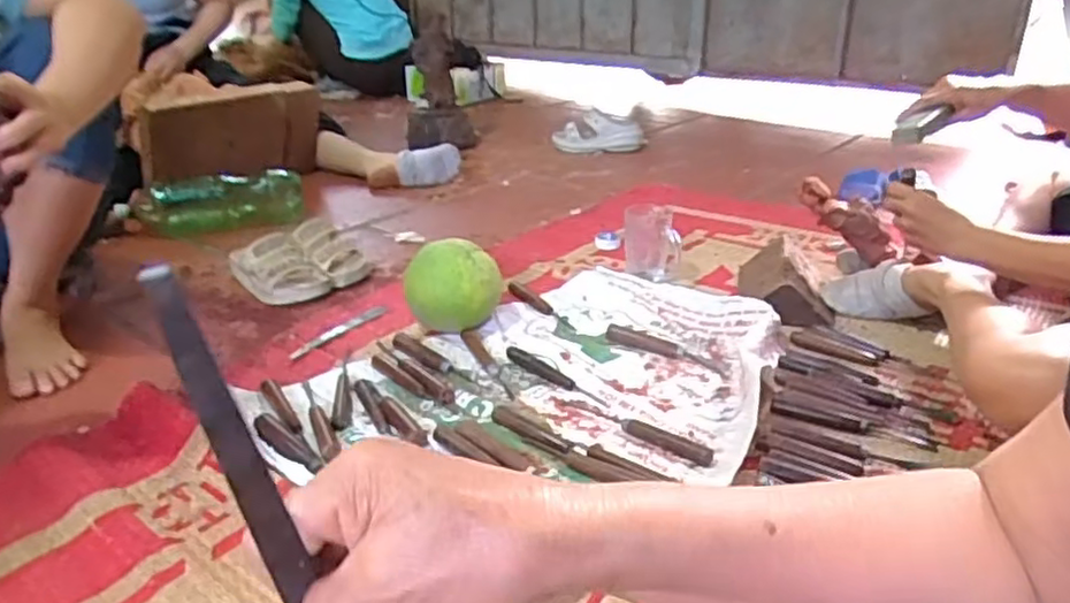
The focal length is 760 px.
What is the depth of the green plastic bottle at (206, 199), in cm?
144.4
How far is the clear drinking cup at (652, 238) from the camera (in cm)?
127.9
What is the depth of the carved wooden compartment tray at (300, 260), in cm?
117.8
